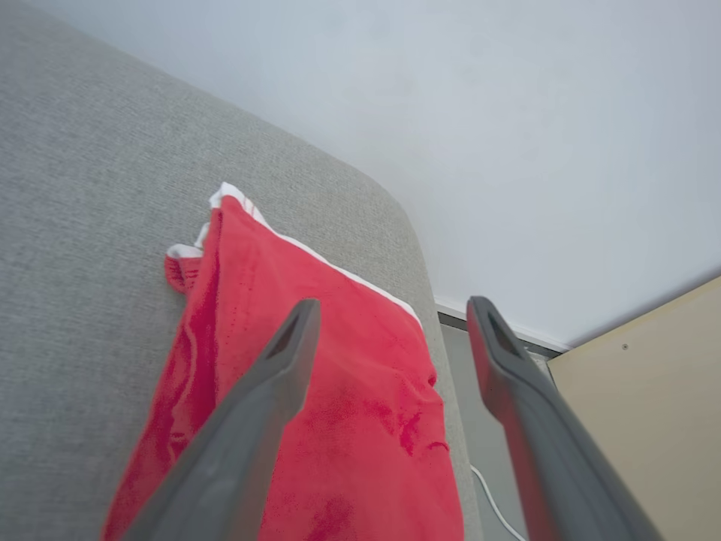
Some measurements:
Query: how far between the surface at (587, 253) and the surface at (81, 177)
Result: 0.673m
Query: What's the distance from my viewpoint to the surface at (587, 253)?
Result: 0.603m
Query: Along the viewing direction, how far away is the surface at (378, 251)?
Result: 0.305m
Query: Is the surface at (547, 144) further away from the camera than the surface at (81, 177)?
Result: Yes
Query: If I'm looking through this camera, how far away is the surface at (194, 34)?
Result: 0.390m
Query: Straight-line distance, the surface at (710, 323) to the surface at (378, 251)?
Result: 0.699m
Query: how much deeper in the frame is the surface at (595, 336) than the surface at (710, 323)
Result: 0.193m
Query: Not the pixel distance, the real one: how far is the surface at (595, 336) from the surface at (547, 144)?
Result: 0.529m
